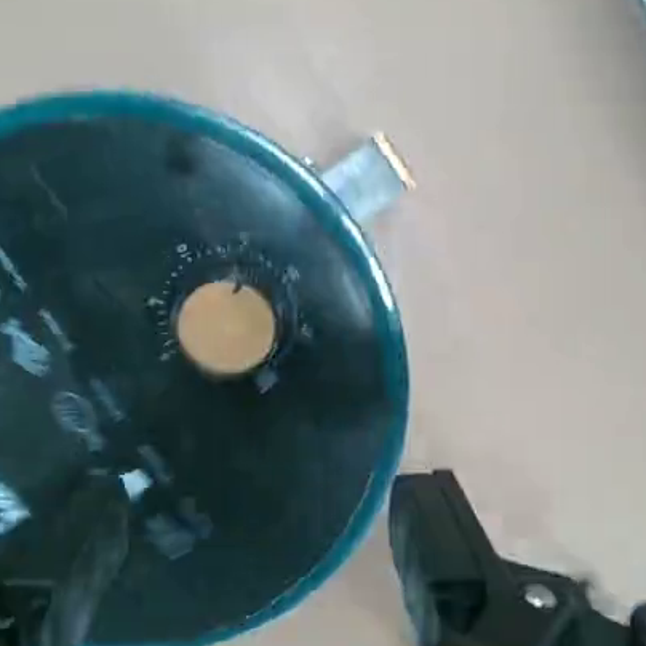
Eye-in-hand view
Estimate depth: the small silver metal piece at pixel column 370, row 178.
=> approximately 33.2 centimetres
